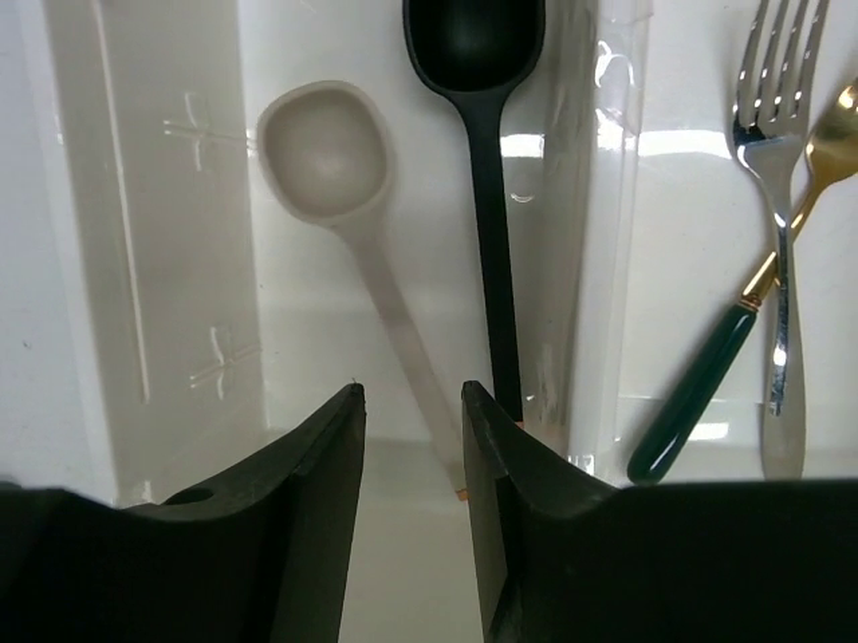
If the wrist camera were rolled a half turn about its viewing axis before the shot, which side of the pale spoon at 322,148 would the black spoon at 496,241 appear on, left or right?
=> left
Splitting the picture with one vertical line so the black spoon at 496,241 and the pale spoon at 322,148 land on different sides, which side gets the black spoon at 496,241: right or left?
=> right
